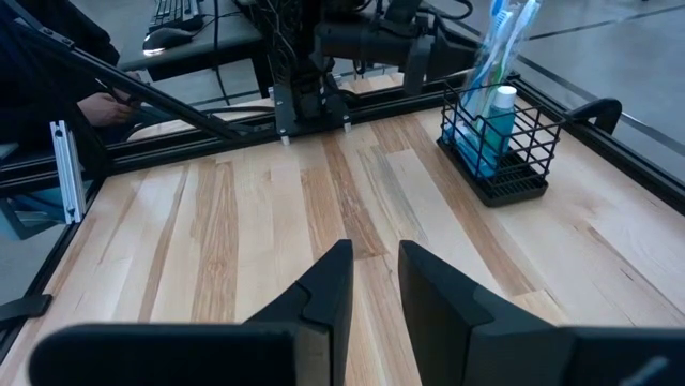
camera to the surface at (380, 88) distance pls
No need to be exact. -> The surface at (380, 88) sits about 27 inches away.
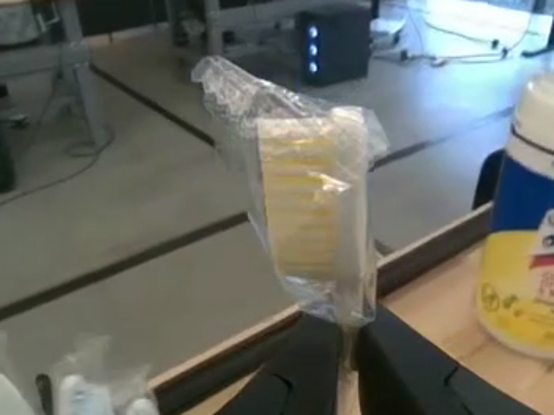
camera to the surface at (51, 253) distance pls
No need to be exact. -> The surface at (51, 253) sits about 84 inches away.
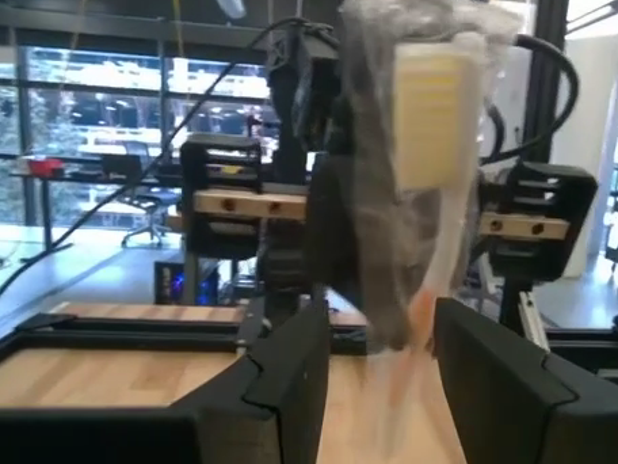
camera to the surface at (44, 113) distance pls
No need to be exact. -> The surface at (44, 113) sits about 176 inches away.
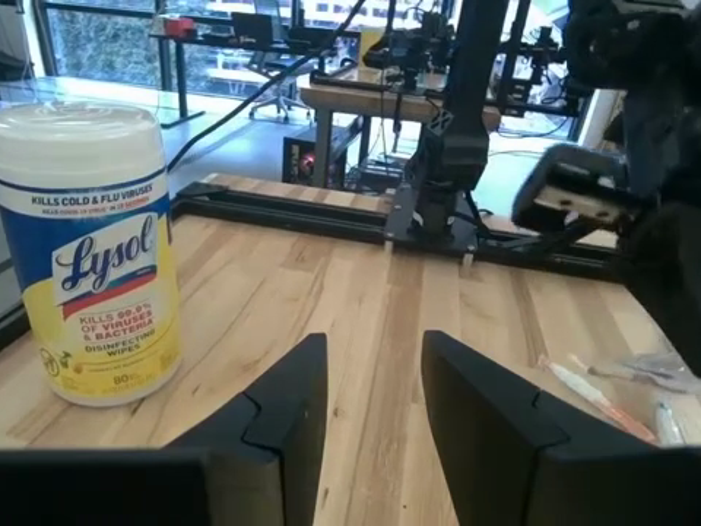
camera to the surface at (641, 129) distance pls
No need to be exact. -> The surface at (641, 129) sits about 11 inches away.
